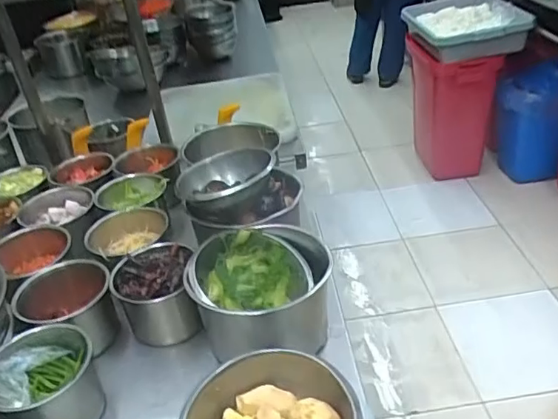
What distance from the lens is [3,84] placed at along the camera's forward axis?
1.775 m

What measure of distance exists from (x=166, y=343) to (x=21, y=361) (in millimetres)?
177

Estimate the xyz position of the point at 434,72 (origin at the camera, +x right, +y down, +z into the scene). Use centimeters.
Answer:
(63.5, -56.0, 226.8)

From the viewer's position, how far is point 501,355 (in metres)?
1.644

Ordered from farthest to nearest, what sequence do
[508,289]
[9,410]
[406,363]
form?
[508,289], [406,363], [9,410]

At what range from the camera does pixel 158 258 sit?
76.0cm

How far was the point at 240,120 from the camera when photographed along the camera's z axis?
3.418 ft

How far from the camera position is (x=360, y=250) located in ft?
6.695

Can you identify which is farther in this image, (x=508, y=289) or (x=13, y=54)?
(x=508, y=289)

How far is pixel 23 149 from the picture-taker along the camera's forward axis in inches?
46.73

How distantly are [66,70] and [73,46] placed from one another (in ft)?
0.362

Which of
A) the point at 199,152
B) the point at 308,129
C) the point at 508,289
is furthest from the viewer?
the point at 308,129

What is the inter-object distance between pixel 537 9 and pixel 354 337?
184.4 cm

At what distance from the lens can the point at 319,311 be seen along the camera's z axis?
70.0 centimetres

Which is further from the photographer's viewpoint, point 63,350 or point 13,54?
point 13,54

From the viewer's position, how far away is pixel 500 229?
2.085 meters

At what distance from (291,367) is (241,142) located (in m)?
0.483

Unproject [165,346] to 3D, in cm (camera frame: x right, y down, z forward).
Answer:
(-15.1, 18.1, 73.9)

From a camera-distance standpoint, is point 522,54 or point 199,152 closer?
point 199,152

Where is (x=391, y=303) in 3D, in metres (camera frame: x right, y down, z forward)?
(0.370, 0.311, 1.835)

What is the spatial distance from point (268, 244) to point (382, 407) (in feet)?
3.283

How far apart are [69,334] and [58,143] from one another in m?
0.557

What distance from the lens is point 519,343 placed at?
169.7 cm
